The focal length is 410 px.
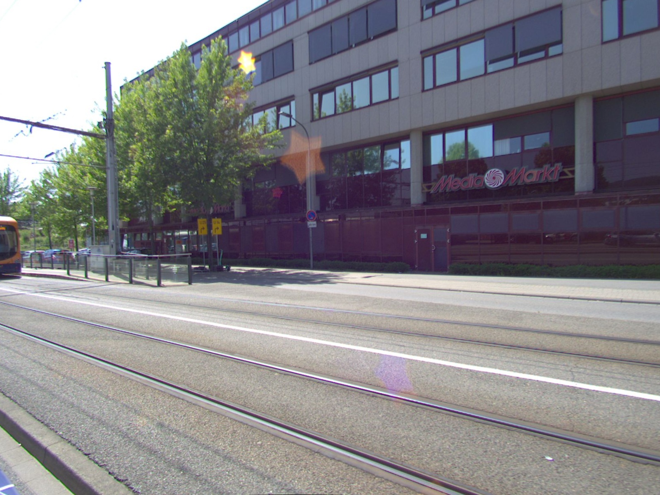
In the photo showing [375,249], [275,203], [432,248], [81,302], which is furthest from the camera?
[275,203]

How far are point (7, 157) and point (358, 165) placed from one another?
58.6ft

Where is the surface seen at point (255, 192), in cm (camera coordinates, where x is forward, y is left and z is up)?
(3118, 569, 411)

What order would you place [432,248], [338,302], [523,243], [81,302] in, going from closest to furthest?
[338,302] < [81,302] < [523,243] < [432,248]

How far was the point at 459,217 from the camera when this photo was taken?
19600mm

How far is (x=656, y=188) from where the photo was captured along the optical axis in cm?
1714

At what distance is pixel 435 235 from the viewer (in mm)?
20391

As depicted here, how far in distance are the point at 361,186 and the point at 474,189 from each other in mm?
6818

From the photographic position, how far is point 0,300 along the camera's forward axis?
11517mm

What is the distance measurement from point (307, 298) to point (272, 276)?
11.1 metres

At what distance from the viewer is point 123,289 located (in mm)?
13376

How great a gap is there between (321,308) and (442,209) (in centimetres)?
1348

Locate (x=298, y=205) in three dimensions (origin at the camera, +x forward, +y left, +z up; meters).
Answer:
(28.62, 2.22, 2.84)

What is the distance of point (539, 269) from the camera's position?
56.5 ft

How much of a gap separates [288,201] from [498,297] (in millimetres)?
20547

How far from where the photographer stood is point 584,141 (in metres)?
17.8

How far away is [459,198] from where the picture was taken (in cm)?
2180

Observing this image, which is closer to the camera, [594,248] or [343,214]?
[594,248]

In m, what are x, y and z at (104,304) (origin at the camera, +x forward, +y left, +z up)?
(9.74, 5.55, -1.37)

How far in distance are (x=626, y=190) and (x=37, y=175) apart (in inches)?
1602

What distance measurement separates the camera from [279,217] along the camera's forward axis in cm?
2977

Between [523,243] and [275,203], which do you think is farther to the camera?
[275,203]

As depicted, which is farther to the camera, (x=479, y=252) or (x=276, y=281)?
(x=479, y=252)
